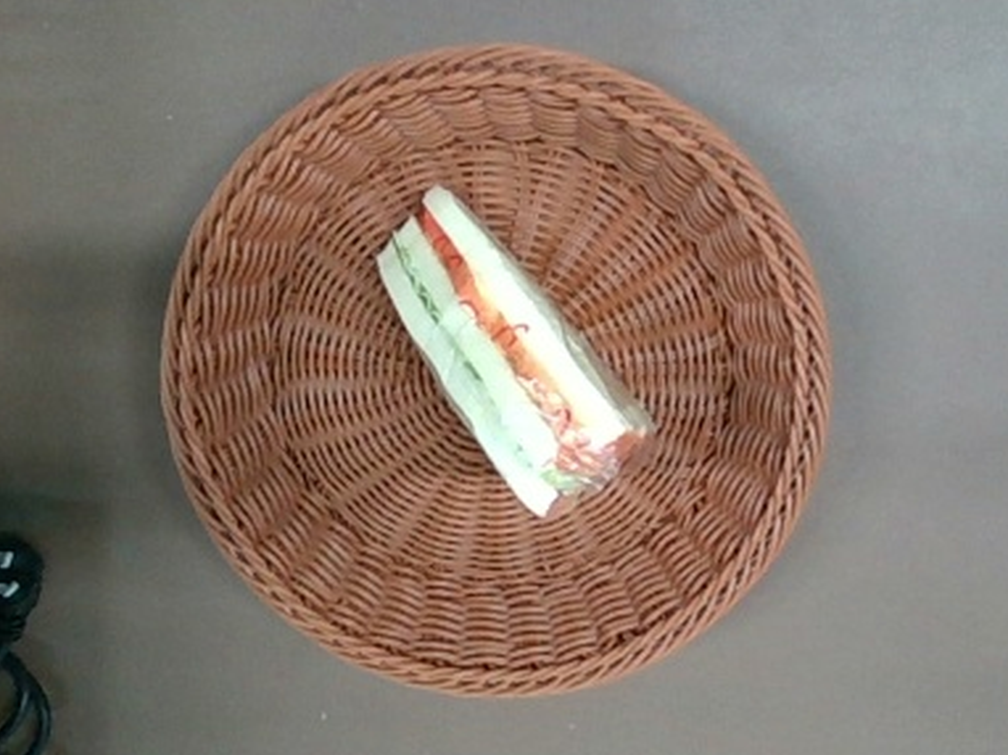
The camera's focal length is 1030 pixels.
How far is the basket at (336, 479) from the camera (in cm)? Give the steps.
Real size ≈ 28.7 cm
Edges: (164, 370), (827, 370)
Size in pixels = 827 - 164 = 663 px
Distance from the camera = focal length · real size / size in pixels = 1030 · 28.7 / 663 = 44.6 cm
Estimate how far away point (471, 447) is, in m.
0.49
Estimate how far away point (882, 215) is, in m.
0.48
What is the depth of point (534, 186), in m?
0.47
